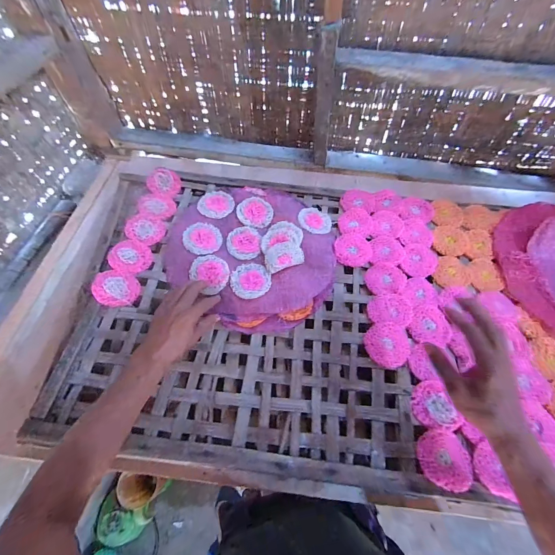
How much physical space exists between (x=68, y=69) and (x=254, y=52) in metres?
0.48

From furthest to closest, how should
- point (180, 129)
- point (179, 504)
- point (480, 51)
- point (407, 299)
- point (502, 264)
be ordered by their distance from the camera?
point (179, 504)
point (180, 129)
point (480, 51)
point (502, 264)
point (407, 299)

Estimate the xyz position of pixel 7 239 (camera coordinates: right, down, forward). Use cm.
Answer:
(-69.7, -9.7, 75.4)

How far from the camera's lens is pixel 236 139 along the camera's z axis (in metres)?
0.97

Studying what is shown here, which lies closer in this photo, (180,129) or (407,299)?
(407,299)

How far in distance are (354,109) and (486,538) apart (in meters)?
1.56

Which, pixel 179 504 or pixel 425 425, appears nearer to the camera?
pixel 425 425

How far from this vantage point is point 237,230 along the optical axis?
622 mm

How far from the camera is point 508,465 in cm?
33.3

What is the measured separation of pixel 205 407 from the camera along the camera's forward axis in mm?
469

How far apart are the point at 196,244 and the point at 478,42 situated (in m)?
0.84

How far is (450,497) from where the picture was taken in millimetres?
409

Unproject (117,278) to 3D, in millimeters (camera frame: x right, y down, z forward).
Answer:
(-303, 2, 554)

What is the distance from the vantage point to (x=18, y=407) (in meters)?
0.50

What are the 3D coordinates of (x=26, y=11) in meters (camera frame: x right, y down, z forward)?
(-0.569, -0.603, 0.664)

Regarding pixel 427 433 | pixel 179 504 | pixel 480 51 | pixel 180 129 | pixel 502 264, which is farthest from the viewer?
pixel 179 504

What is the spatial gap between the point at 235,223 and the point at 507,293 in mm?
578

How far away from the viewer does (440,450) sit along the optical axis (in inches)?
17.08

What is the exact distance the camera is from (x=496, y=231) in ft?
2.09

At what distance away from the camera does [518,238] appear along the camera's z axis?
62.5cm

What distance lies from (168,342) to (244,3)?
2.630ft

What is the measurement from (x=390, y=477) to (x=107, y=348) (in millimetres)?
490

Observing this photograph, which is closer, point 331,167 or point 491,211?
point 491,211
